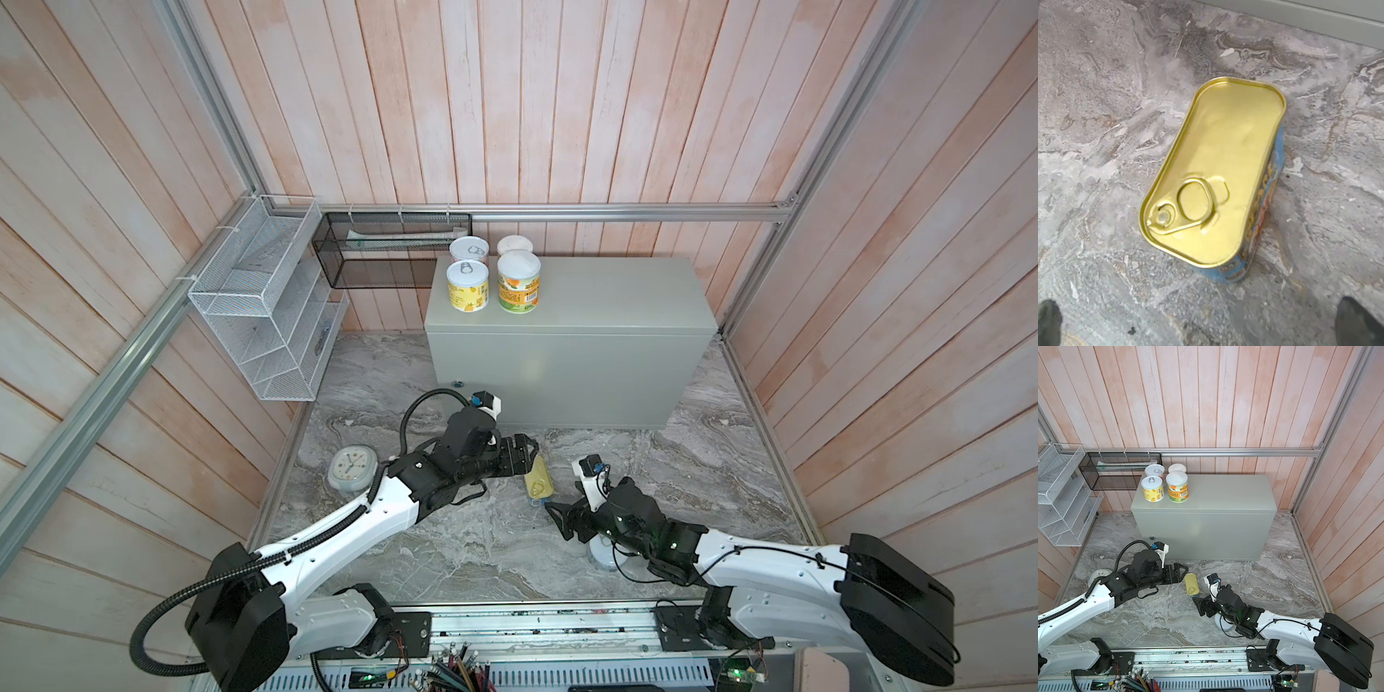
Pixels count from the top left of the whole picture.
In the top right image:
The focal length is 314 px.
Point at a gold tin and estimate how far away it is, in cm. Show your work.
Pixel: (1214, 177)
Endpoints: (1183, 260), (1262, 83)
Span in the image = sqrt((1262 - 1183)**2 + (260 - 83)**2) = 194 px
True span ~ 10.0 cm
Depth = focal length * true span / span in the image = 314 * 10.0 / 194 = 16.2 cm
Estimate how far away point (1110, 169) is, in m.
0.243
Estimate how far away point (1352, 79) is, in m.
0.224
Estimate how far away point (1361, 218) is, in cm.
17.7
